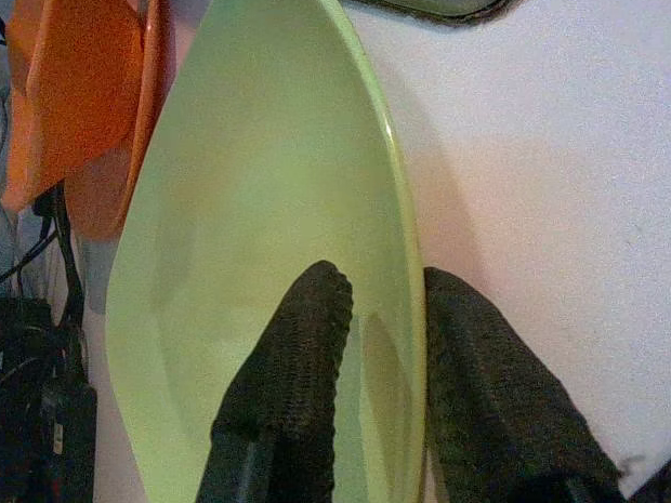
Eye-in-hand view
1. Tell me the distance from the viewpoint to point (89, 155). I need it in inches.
approx. 10.2 inches
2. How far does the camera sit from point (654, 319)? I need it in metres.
approx. 0.078 metres
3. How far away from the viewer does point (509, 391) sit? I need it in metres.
approx. 0.063 metres
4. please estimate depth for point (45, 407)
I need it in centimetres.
approx. 36.2 centimetres
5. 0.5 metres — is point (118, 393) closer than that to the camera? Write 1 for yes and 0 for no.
1
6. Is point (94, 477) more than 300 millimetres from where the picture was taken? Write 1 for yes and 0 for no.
1
